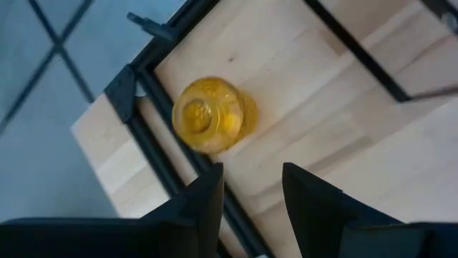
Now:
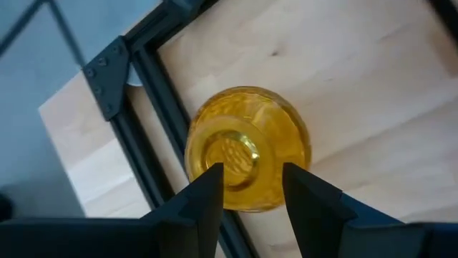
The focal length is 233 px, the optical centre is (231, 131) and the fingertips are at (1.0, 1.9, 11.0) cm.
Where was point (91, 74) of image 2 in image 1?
[109, 92]
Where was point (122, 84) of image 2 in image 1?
[132, 96]
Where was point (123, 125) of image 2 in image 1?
[135, 126]
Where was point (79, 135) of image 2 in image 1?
[103, 140]
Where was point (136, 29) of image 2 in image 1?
[138, 58]
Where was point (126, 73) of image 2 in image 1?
[134, 88]
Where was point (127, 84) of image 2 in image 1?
[135, 96]
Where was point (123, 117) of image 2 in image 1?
[134, 120]
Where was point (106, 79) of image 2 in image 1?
[121, 94]
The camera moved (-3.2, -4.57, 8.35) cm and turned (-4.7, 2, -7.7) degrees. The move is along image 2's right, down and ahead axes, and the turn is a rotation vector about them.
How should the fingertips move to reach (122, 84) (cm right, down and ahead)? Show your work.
Match in image 1: (132, 96)
Lens distortion: small
Corrected for the turn = (132, 96) rotated by (4.7, -2, 7.7) degrees = (127, 61)
Shift in y = 61 - 84 = -23 px
Pixels from centre = 61 - 131 = -70 px
Depth = (focal length * move down - pixels from centre * move ahead) / shift = (233 * (-4.57) - (-70) * 8.35) / (-23) = (-1064.81 - (-584.5)) / (-23) = -480.31 / (-23) = 20.9 cm
Right of the camera = (x - centre x) * depth / focal length = (122 - 231) * 20.9 / 233 = -9.8 cm
Down from the camera = (y - centre y) * depth / focal length = (84 - 131) * 20.9 / 233 = -4.2 cm
From the fingertips = (right, down, depth) - fingertips = (-9.8, -4.2, 20.9) - (1.0, 1.9, 11.0) = (-10.8, -6.1, 9.9) cm
Between the fingers? no
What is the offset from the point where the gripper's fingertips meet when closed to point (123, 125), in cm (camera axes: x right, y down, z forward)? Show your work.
Match in image 1: (135, 126)
Lens distortion: small
Corrected for the turn = (135, 126) rotated by (4.7, -2, 7.7) degrees = (127, 93)
Shift in y = 93 - 125 = -32 px
Pixels from centre = 93 - 131 = -38 px
Depth = (focal length * move down - pixels from centre * move ahead) / shift = (233 * (-4.57) - (-38) * 8.35) / (-32) = (-1064.81 - (-317.3)) / (-32) = -747.51 / (-32) = 23.4 cm
Right of the camera = (x - centre x) * depth / focal length = (123 - 231) * 23.4 / 233 = -10.8 cm
Down from the camera = (y - centre y) * depth / focal length = (125 - 131) * 23.4 / 233 = -0.6 cm
From the fingertips = (right, down, depth) - fingertips = (-10.8, -0.6, 23.4) - (1.0, 1.9, 11.0) = (-11.8, -2.5, 12.4) cm
Between the fingers? no
